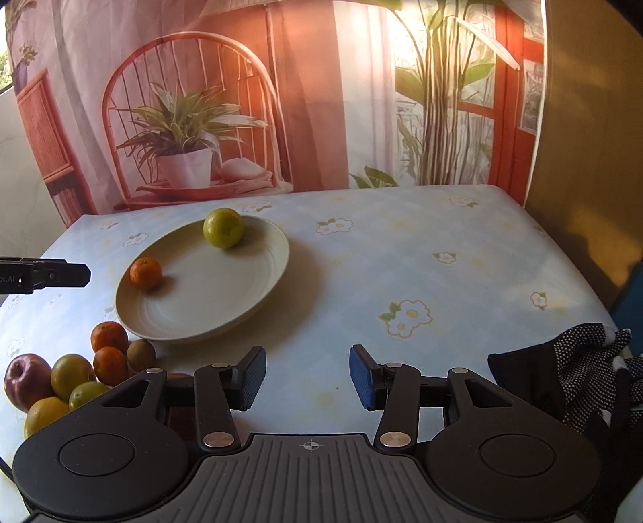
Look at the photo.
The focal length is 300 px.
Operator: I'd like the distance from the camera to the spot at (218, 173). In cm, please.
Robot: ~55.7 cm
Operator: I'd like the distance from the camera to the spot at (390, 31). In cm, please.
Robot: ~34.8 cm
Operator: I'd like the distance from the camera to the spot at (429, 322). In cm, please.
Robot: ~23.9 cm
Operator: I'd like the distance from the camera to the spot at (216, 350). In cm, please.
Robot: ~24.6 cm
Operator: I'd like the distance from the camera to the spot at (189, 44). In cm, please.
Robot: ~37.4 cm
